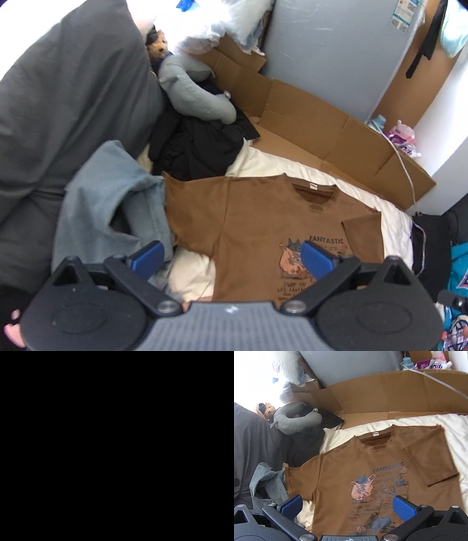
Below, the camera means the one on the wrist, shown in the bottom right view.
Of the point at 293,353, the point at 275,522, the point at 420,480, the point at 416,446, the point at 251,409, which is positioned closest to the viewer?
the point at 275,522

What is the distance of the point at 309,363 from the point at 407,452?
65.0 centimetres

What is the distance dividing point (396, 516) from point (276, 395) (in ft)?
2.87

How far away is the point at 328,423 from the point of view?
79.5 cm

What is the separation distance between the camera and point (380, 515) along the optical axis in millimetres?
406

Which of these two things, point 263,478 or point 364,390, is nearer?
point 263,478

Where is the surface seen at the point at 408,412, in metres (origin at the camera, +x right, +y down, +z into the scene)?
(0.281, -0.172, 0.657)

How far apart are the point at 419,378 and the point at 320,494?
62.8 cm

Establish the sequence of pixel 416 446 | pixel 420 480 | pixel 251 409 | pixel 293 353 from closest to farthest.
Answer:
pixel 420 480
pixel 416 446
pixel 293 353
pixel 251 409

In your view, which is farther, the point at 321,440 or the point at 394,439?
the point at 321,440

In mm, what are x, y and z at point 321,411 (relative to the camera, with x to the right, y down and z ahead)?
(-176, -214, 846)

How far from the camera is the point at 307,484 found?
0.59 m

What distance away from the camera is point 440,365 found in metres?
0.45

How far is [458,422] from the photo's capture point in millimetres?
471

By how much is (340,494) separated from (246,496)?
0.52 meters

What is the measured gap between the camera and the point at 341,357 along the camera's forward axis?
0.59 m

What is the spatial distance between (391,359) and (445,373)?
0.769 feet

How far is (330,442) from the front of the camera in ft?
2.28

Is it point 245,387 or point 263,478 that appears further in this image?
point 245,387

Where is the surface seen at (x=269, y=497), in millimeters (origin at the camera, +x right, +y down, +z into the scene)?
(-368, 219, 532)

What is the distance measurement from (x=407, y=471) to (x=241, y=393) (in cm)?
94.1

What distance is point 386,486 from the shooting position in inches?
18.25

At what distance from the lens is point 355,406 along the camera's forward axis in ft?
2.56
